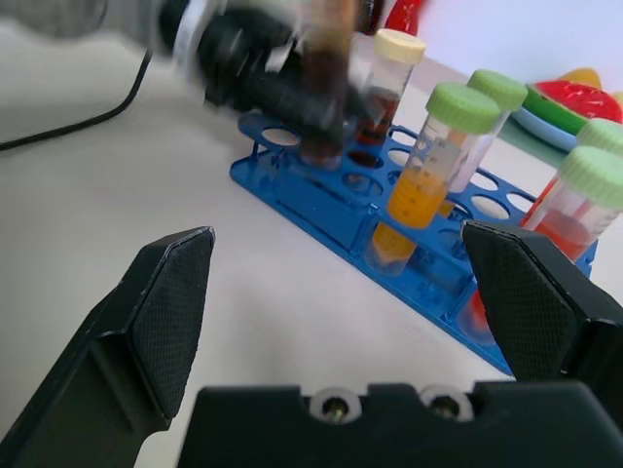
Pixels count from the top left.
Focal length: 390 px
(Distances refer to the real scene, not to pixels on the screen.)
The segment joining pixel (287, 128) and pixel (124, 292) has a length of 168 mm.
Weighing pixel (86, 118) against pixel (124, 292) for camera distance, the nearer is pixel (124, 292).
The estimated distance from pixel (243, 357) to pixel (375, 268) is 102 mm.
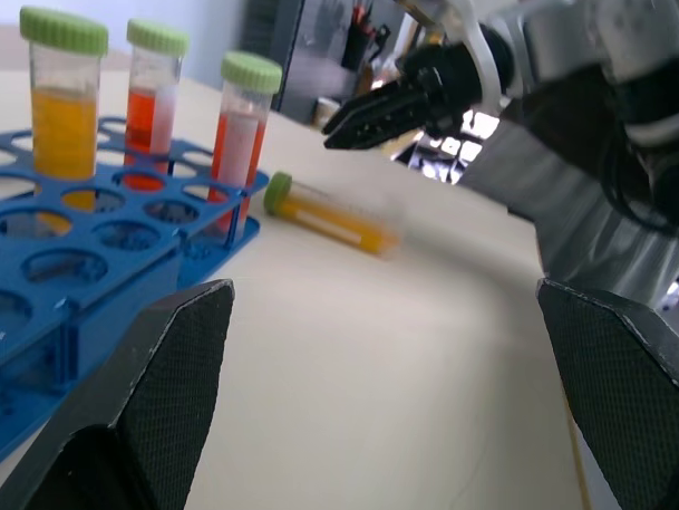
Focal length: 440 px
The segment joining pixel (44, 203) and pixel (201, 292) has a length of 163 mm.
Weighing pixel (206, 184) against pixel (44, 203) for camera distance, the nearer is pixel (44, 203).
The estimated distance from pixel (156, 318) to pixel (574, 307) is 77 mm.
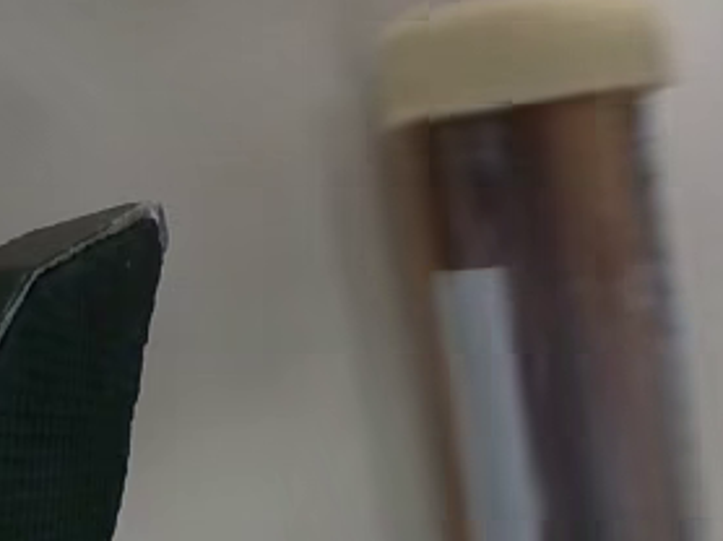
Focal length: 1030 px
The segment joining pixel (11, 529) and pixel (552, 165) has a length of 73 mm.
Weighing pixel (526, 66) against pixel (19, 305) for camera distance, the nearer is pixel (19, 305).
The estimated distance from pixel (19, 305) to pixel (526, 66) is 66 mm.
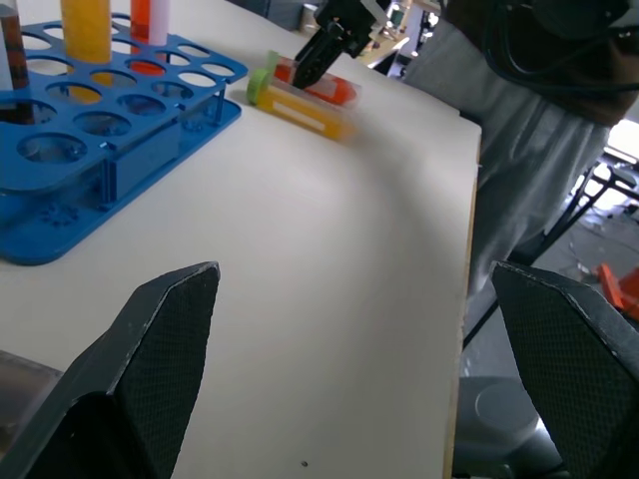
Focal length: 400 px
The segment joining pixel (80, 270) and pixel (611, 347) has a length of 210 mm.
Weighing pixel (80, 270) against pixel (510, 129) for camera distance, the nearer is pixel (80, 270).
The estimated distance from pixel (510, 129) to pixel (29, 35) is 717 mm.
